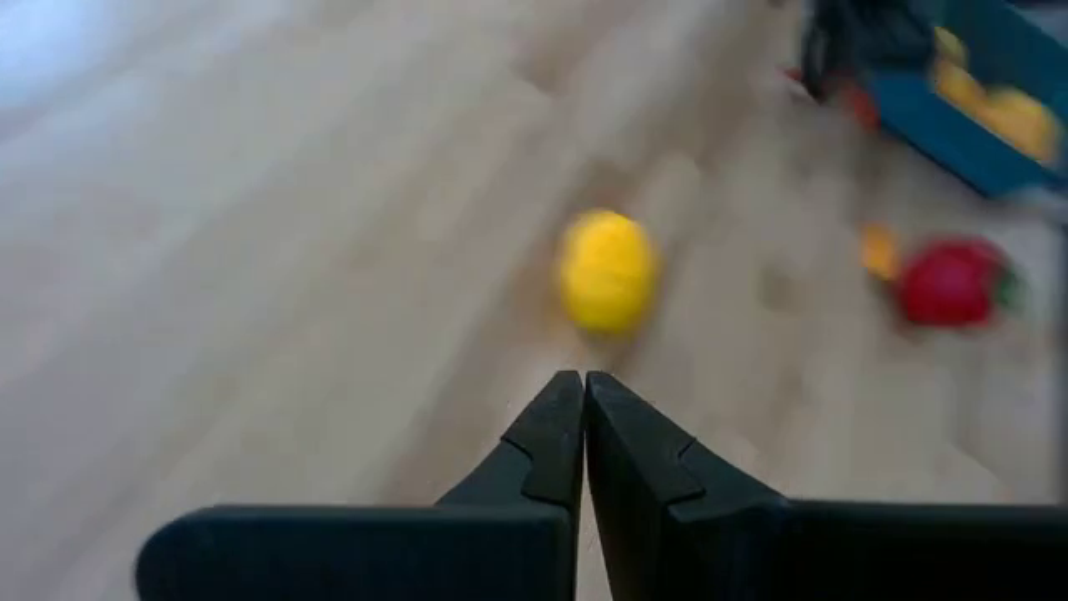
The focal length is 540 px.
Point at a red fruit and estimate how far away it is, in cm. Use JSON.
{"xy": [955, 276], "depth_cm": 34.9}
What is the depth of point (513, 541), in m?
0.04
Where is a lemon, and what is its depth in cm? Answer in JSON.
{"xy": [606, 252], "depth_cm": 27.3}
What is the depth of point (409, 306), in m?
0.28
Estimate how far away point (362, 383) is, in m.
0.25
